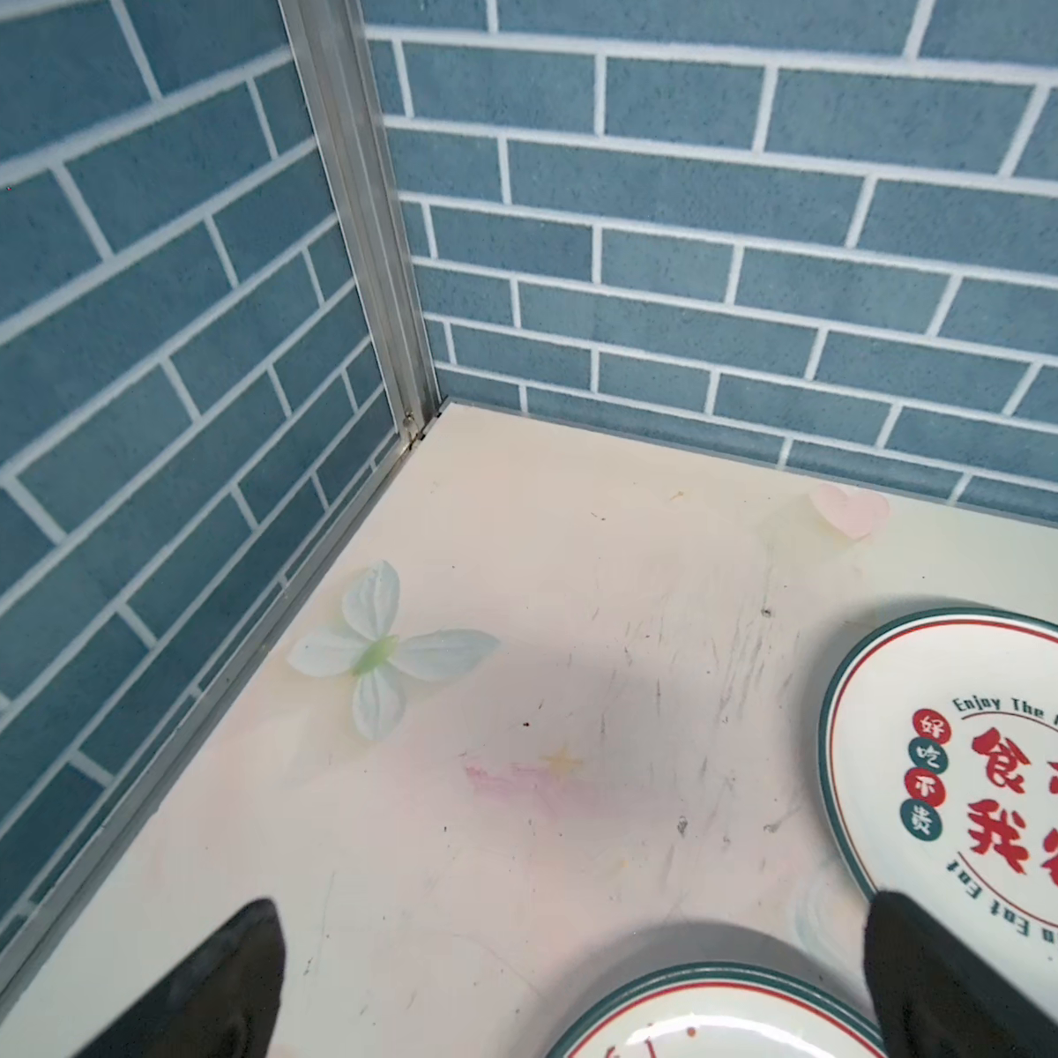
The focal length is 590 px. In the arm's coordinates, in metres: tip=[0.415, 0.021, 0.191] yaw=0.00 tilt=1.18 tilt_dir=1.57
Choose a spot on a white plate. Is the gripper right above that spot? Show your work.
White plate: pixel (1037, 791)
Going straight down, the gripper lands at: (561, 1050)
Error right in the picture ~ 0.234 m
Error up in the picture ~ 0.094 m
Picture right, in the arm's axes = (cos(yaw), sin(yaw)) = (cos(0.00), sin(0.00)) = (1.000, 0.000)
Picture up, in the arm's axes = (-sin(yaw), cos(yaw)) = (0.000, 1.000)
Move = error right * picture right + error up * picture up = 0.234 * (1.000, 0.000) + 0.094 * (0.000, 1.000) = (0.234, 0.094) m
New position = tip + move = (0.415, 0.021) + (0.234, 0.094) = (0.649, 0.115) m
Length of the move = sqrt(0.234**2 + 0.094**2) = 0.252 m
Lined up (within 0.02 m)? 0.252 >= 0.02, so no
